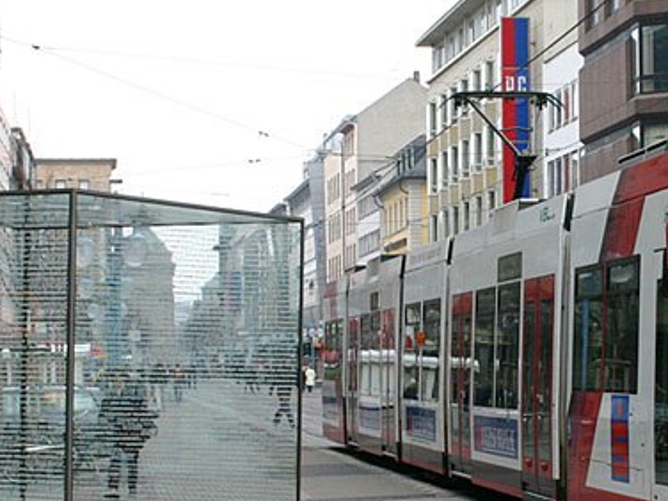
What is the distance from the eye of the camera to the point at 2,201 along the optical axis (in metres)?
12.4

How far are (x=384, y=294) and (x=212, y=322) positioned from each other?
13484 millimetres

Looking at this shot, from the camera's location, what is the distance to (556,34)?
231 feet

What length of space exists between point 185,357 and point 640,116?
4385 cm

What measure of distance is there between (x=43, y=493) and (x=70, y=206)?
6.55 ft

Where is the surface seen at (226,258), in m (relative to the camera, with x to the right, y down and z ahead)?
(-0.80, 0.06, 13.32)

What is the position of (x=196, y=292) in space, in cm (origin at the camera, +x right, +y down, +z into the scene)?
(-102, 31, 1324)

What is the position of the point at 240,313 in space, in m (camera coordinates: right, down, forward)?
(-0.70, 0.48, 13.43)

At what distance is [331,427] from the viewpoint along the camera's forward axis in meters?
32.2

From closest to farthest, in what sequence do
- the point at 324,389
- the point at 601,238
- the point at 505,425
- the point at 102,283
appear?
the point at 102,283, the point at 601,238, the point at 505,425, the point at 324,389

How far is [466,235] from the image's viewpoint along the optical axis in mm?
21079

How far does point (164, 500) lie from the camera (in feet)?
43.6

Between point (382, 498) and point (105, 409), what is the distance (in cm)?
930

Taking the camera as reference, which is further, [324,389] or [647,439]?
[324,389]

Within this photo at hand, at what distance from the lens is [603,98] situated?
192 ft

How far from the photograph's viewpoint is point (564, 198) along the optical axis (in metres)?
16.6

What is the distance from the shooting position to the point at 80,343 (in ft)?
40.8

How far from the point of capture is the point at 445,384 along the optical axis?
21.8 metres

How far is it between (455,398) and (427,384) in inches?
76.9

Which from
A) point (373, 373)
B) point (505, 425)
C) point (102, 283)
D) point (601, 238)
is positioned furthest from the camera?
point (373, 373)

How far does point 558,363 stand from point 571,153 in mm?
48062

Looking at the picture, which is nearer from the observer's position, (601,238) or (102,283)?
(102,283)
